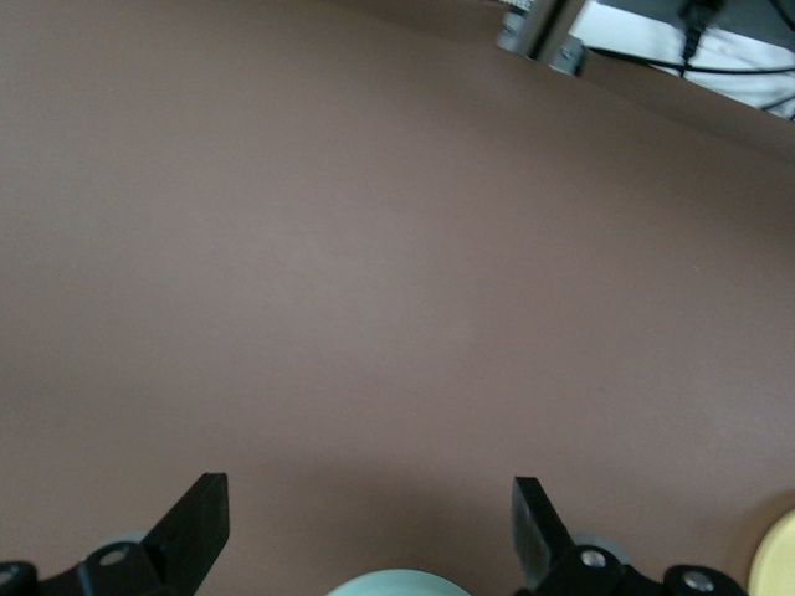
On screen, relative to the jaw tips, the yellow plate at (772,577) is lower.
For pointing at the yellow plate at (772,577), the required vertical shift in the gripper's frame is down.
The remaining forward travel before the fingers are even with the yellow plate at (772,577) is 21.3 centimetres.
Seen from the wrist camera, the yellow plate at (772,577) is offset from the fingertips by 31.2 centimetres to the right.
